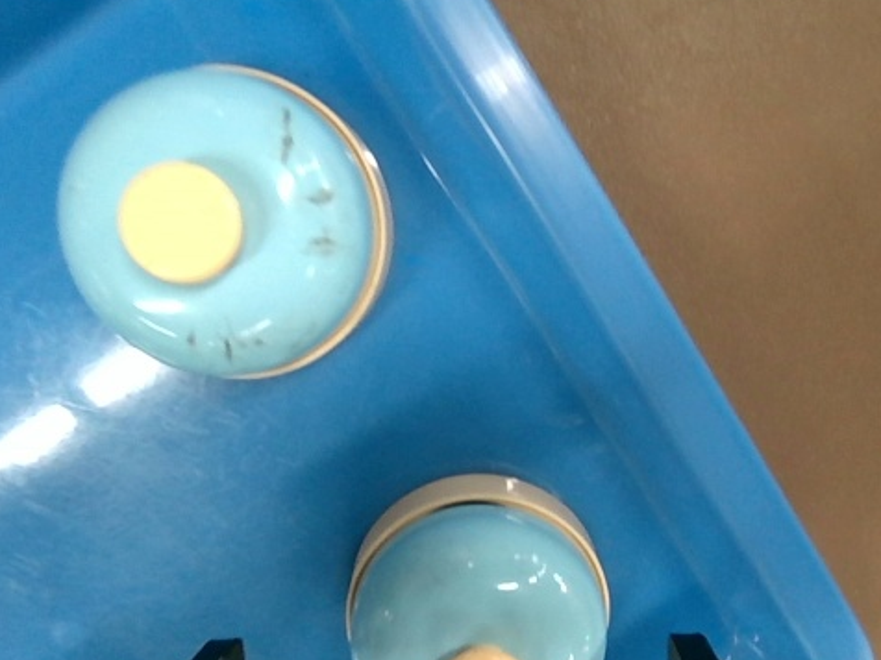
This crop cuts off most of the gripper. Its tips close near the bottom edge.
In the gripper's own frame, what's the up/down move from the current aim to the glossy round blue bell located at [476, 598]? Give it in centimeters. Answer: Up: 2 centimeters
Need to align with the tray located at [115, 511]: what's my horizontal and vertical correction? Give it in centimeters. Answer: Left: 8 centimeters and up: 3 centimeters
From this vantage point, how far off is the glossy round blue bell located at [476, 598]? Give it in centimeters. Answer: 15 centimeters
